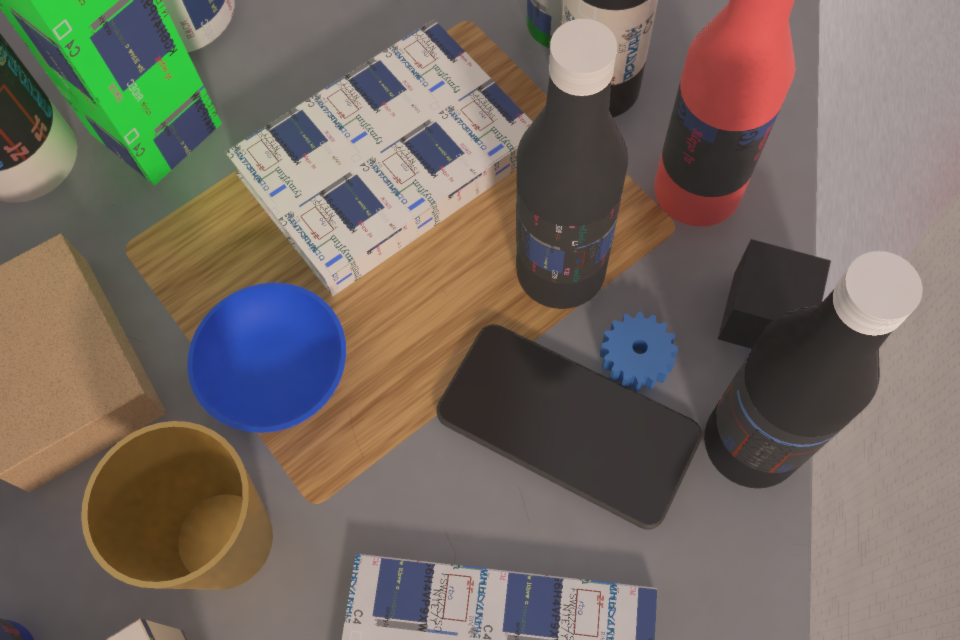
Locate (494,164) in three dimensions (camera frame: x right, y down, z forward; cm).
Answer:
(1.0, -10.4, 65.3)

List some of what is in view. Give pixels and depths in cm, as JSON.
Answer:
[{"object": "phone", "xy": [570, 425], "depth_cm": 60.0}, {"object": "bottle", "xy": [810, 374], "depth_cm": 44.3}]

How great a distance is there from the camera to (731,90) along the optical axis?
526 millimetres

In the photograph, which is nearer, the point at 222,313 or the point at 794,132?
the point at 222,313

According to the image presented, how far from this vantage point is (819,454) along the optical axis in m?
1.38

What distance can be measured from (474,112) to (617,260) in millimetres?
141

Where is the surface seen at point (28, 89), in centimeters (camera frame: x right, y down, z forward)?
(-29.2, -14.9, 62.9)

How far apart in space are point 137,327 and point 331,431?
15.2 centimetres

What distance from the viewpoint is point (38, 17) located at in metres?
0.53

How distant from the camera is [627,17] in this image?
0.60 meters

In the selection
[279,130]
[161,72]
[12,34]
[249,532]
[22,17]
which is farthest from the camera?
[12,34]

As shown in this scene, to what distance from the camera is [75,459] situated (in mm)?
602

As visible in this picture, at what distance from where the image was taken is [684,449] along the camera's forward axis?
592 millimetres

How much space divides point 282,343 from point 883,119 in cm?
147.6

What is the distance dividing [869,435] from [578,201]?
809 millimetres

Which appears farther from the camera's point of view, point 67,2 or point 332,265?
point 332,265

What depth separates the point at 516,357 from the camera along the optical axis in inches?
24.35

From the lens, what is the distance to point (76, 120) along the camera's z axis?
0.71m
